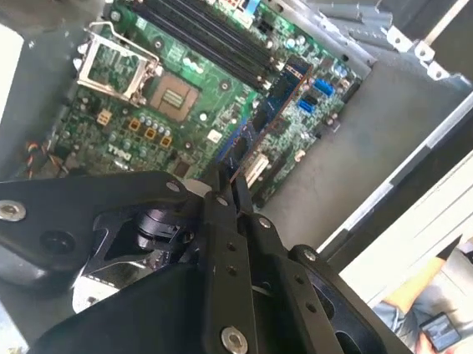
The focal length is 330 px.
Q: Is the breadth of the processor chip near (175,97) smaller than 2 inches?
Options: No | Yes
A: Yes
